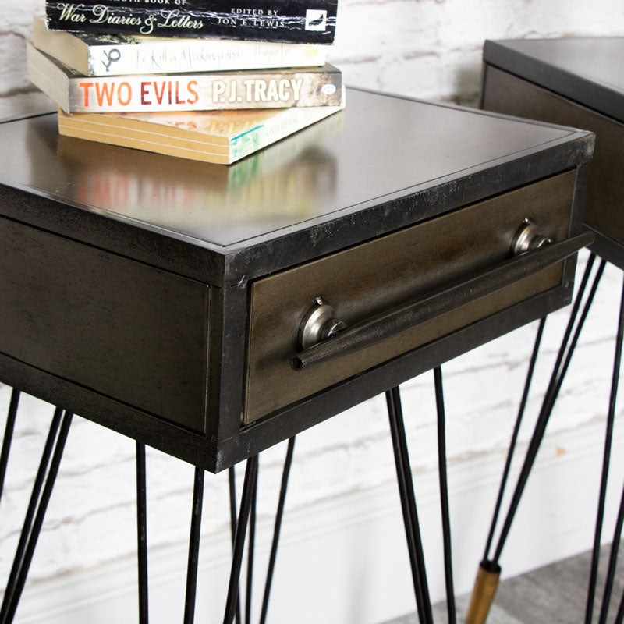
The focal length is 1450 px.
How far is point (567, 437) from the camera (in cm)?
165.5
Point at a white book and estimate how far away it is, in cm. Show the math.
Pixel: (166, 53)
Opposite edges: (35, 46), (323, 58)
Apparent span = √((323 − 35)² + (58 − 46)²) = 288 px
Real span ≈ 18.4 cm
Depth = focal length × real span / apparent span = 1450 × 18.4 / 288 = 92.6 cm
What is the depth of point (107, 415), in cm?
85.0
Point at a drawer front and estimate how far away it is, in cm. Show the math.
Pixel: (395, 285)
Opposite edges: (248, 363), (571, 199)
Apparent span = √((571 − 248)² + (363 − 199)²) = 362 px
Real span ≈ 22.3 cm
Depth = focal length × real span / apparent span = 1450 × 22.3 / 362 = 89.3 cm
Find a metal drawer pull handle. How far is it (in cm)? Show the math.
Pixel: (437, 302)
Opposite edges: (292, 365), (592, 236)
Apparent span = √((592 − 292)² + (365 − 236)²) = 327 px
Real span ≈ 20.1 cm
Depth = focal length × real span / apparent span = 1450 × 20.1 / 327 = 89.1 cm
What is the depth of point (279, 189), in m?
0.873
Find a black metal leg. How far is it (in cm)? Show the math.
Pixel: (549, 402)
Opposite edges: (495, 561), (600, 261)
Apparent span = √((600 − 495)² + (561 − 261)²) = 318 px
Real span ≈ 28.8 cm
Depth = focal length × real span / apparent span = 1450 × 28.8 / 318 = 131.3 cm
